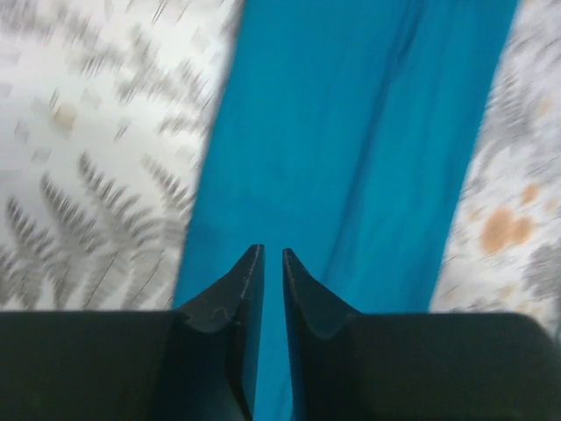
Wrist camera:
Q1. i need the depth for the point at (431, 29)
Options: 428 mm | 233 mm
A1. 233 mm

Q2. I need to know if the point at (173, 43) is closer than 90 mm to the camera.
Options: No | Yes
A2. No

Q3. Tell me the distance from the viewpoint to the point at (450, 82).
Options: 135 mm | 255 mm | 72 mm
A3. 255 mm

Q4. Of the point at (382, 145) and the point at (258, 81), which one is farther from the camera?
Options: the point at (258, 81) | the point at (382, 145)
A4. the point at (382, 145)

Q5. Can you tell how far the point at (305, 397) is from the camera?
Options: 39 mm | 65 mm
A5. 65 mm

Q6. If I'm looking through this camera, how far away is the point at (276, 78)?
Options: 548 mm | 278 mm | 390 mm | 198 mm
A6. 198 mm

